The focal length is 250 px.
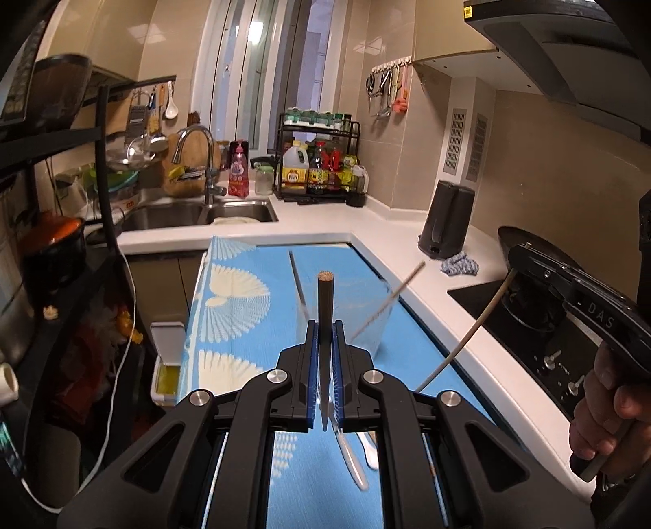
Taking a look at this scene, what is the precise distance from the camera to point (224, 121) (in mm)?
1098

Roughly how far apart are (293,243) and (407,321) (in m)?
0.441

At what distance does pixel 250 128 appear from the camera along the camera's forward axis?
1178 millimetres

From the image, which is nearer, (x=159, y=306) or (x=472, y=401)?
(x=472, y=401)

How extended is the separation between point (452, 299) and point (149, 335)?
3.433ft

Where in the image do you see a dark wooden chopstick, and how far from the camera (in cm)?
(325,297), 10.8 cm

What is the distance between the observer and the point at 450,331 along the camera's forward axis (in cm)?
45.2

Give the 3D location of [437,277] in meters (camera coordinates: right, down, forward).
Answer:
(0.311, 0.035, 0.649)

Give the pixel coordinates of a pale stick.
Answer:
(468,335)

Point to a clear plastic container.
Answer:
[376,325]

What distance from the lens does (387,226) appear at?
38.62 inches

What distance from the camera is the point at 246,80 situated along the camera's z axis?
3.355 ft

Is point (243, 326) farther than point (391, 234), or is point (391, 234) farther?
point (391, 234)

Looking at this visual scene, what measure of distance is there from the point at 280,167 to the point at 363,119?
0.512m

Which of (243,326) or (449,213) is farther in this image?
(449,213)

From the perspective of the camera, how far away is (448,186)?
626mm

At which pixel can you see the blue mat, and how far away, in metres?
(244, 309), 0.516 metres

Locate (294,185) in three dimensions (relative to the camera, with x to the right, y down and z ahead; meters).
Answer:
(-0.147, -0.369, 1.117)

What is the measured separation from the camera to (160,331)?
0.782m

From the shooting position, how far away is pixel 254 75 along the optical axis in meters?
1.026

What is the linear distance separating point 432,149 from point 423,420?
1.102 m
